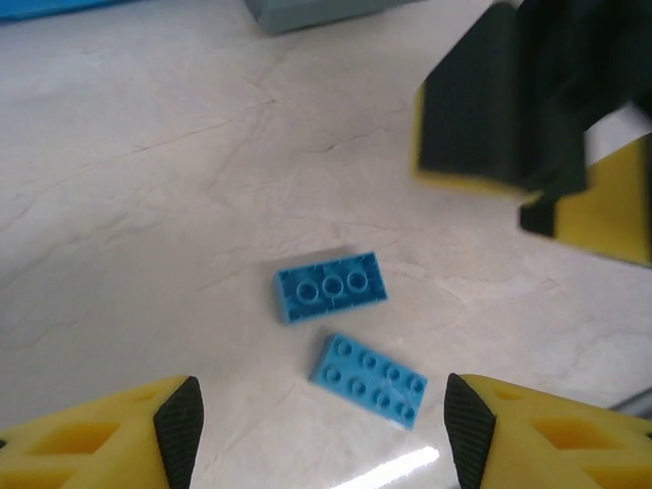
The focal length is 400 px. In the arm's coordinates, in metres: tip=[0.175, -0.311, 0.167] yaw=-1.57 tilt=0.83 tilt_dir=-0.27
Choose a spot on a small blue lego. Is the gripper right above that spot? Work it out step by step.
Small blue lego: pixel (349, 369)
Going straight down, the gripper lands at: (246, 391)
Error right in the picture ≈ 0.056 m
Error up in the picture ≈ 0.012 m
Picture right, in the arm's axes = (cos(yaw), sin(yaw)) = (cos(-1.57), sin(-1.57)) = (0.001, -1.000)
Picture up, in the arm's axes = (-sin(yaw), cos(yaw)) = (1.000, 0.001)
Move = error right × picture right + error up × picture up = 0.056 × (0.001, -1.000) + 0.012 × (1.000, 0.001) = (0.012, -0.056) m
Goal = tip + move = (0.175, -0.311) + (0.012, -0.056) = (0.187, -0.367) m
Length of the move = √(0.012² + (-0.056)²) = 0.057 m
Lined up (within 0.02 m)? 0.057 ≥ 0.02, so no
